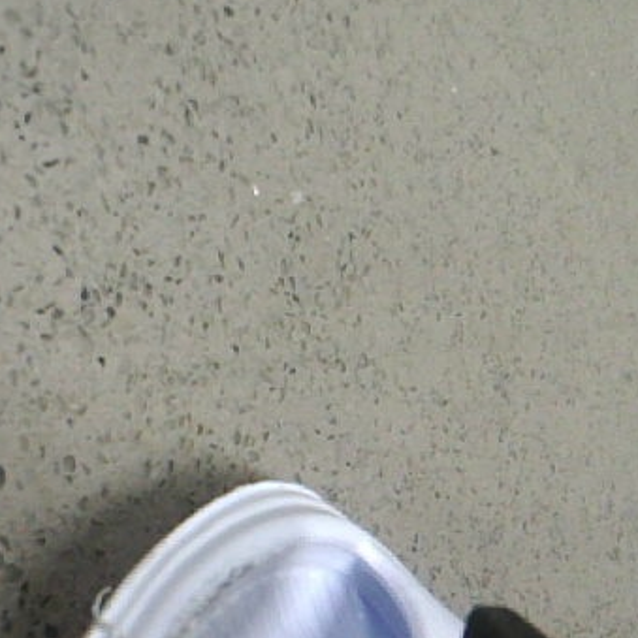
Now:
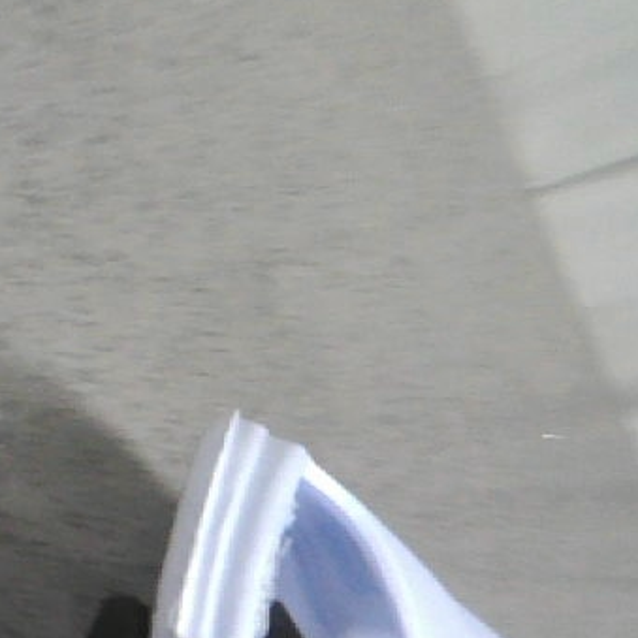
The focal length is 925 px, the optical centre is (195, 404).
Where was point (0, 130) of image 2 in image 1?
[270, 222]
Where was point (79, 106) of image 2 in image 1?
[342, 198]
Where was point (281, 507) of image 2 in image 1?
moved
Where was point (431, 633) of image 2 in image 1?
moved
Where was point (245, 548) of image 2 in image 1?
moved
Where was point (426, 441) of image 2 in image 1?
out of view
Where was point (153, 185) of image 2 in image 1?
[405, 285]
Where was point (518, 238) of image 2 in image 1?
out of view
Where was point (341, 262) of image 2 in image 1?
[575, 375]
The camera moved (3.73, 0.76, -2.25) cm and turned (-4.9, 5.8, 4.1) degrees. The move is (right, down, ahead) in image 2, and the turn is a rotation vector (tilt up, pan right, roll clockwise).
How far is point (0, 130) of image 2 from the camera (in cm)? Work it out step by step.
Match in image 1: (270, 222)
Lens distortion: small
Corrected for the turn = (270, 222) rotated by (4.9, -5.8, -4.1) degrees = (160, 137)
Disparity in x = 160 − 0 = 160 px
Pixels from centre = 160 − 195 = -35 px
Depth = (focal length × move right − pixels from centre × move ahead) / disparity = (925 × 3.73 − (-35) × (-2.25)) / 160 = (3450.25 − 78.75) / 160 = 3371.5 / 160 = 21.1 cm
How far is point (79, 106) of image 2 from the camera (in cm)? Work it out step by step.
Match in image 1: (342, 198)
Lens distortion: small
Corrected for the turn = (342, 198) rotated by (4.9, -5.8, -4.1) degrees = (231, 109)
Disparity in x = 231 − 79 = 152 px
Pixels from centre = 231 − 195 = 36 px
Depth = (focal length × move right − pixels from centre × move ahead) / disparity = (925 × 3.73 − 36 × (-2.25)) / 152 = (3450.25 − (-81)) / 152 = 3531.25 / 152 = 23.2 cm
